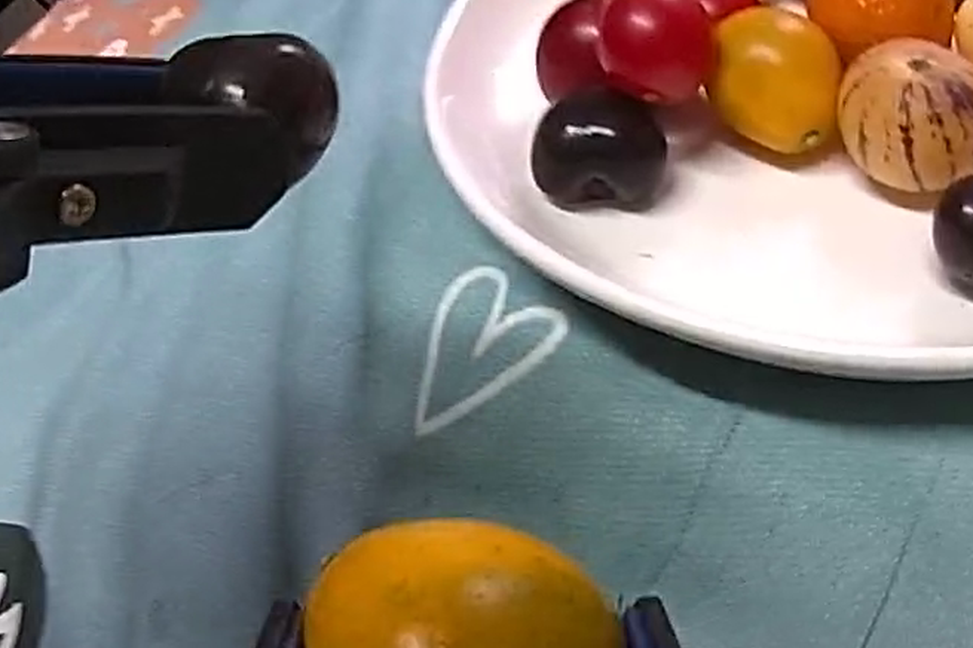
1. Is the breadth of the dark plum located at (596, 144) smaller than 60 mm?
yep
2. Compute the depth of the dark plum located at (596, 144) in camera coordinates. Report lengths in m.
~0.22 m
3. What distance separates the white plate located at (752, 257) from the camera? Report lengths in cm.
~22 cm
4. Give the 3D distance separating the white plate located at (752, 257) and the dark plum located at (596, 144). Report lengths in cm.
~5 cm
